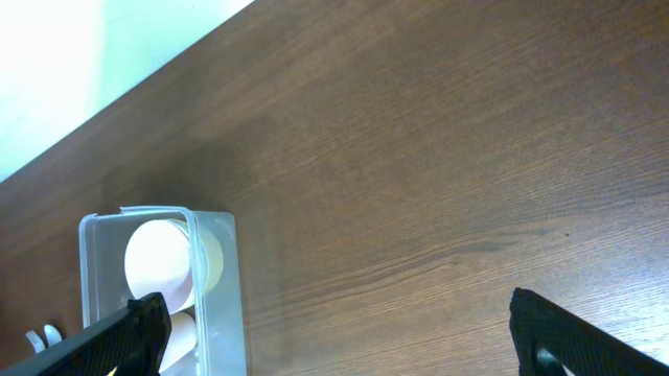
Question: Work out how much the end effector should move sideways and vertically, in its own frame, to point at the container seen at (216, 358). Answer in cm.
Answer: It's 14.0 centimeters left and 28.9 centimeters down.

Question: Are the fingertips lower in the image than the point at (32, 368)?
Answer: No.

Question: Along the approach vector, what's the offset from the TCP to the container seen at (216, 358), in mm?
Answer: 212 millimeters.

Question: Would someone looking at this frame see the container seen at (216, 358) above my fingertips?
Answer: No.

